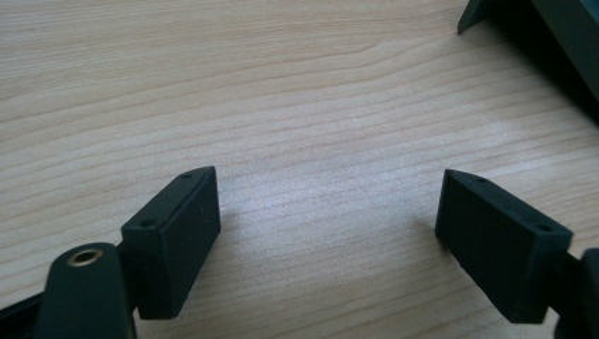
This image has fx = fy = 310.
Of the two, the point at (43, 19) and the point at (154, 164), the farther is the point at (43, 19).
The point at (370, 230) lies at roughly 109 mm from the camera.
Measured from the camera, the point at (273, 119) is 131 mm away.
